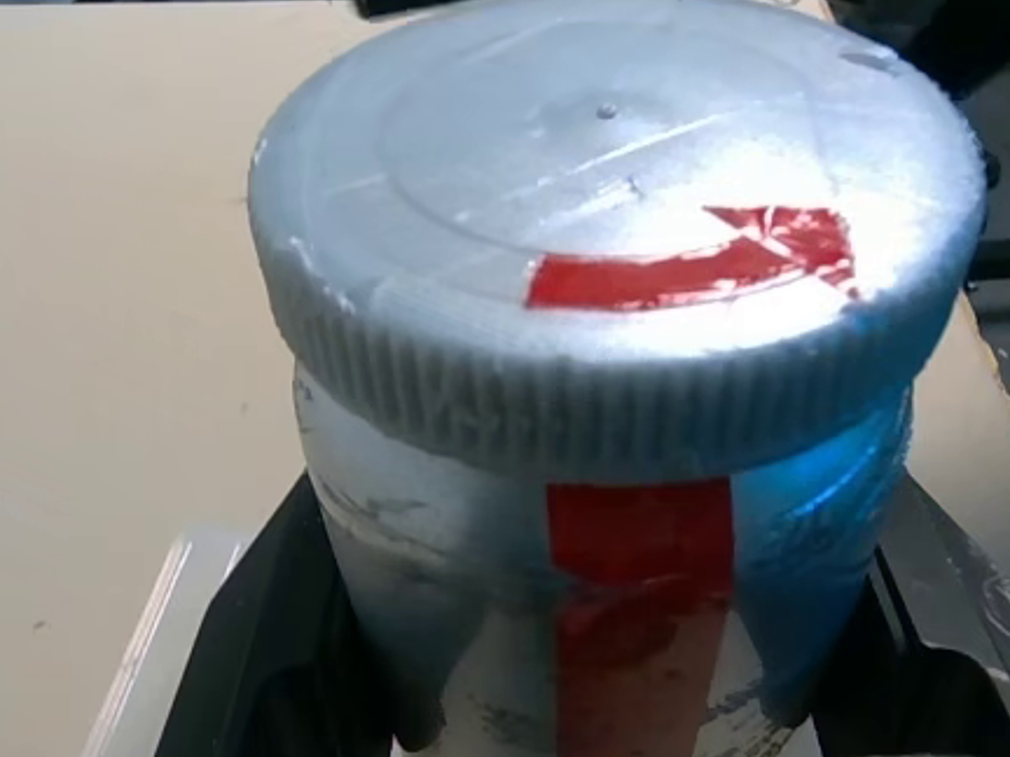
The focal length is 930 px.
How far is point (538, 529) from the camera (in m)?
0.065
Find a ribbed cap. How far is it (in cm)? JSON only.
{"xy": [583, 234], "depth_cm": 6.1}
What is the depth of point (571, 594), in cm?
6.8
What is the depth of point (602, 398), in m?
0.054
